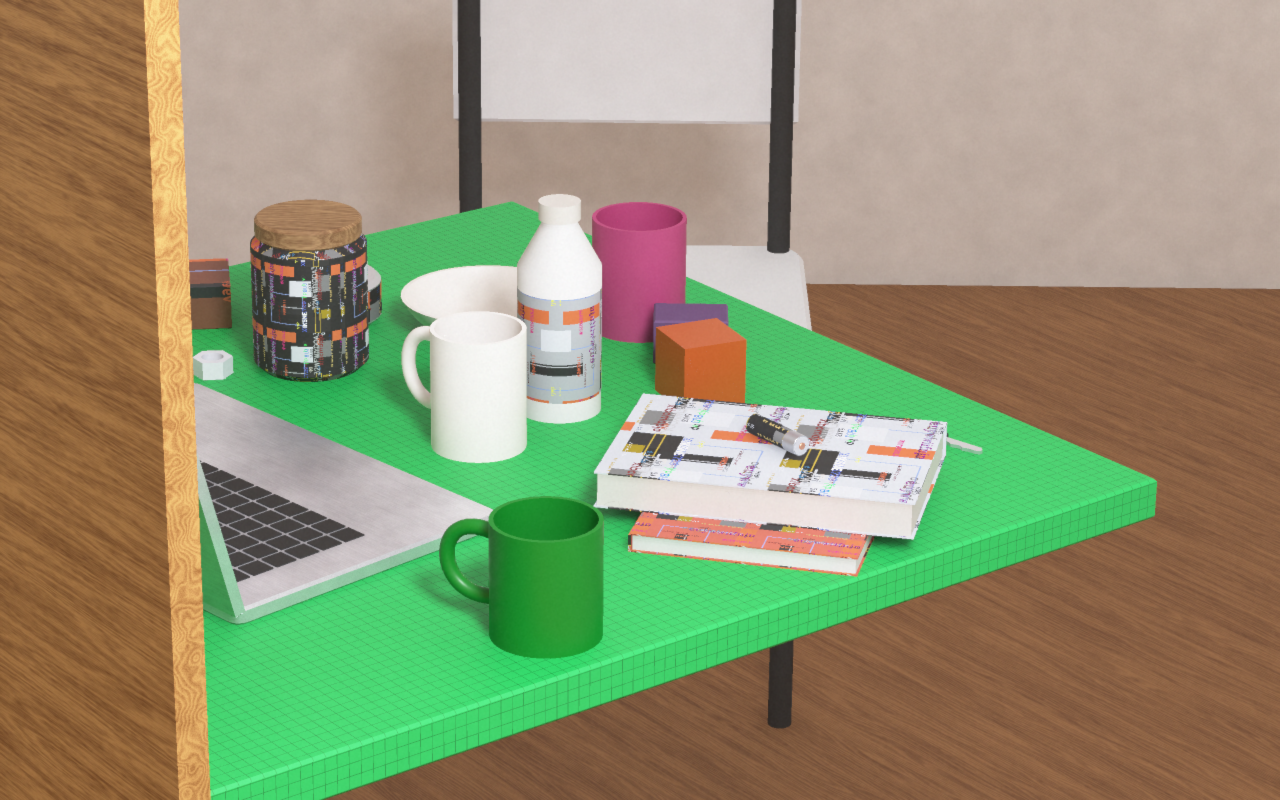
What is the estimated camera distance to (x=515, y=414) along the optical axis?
2.38 m

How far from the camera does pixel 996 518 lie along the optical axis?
2298 mm

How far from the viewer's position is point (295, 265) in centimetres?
247.8

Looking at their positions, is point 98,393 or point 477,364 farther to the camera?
point 477,364

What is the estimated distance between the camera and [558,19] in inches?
162.51

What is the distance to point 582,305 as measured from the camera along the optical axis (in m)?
2.42

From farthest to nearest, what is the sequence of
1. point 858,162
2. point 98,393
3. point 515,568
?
point 858,162, point 515,568, point 98,393

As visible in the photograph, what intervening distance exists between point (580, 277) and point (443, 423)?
0.14 meters

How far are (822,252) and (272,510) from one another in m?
3.26

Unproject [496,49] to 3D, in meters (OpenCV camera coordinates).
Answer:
(-0.173, -0.424, 4.142)

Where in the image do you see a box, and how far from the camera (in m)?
(210,294), 2.608 m

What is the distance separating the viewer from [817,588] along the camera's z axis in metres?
2.19

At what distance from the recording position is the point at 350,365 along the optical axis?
252.1 centimetres

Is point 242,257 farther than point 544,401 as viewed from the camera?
Yes

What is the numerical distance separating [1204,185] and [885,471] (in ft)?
10.69

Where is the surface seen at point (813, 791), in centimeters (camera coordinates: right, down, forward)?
(19.7, 44.5, 389.5)

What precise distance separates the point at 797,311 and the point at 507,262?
1296 mm

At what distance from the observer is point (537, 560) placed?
206.8 cm

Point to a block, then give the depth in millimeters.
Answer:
(700, 361), 2460 millimeters
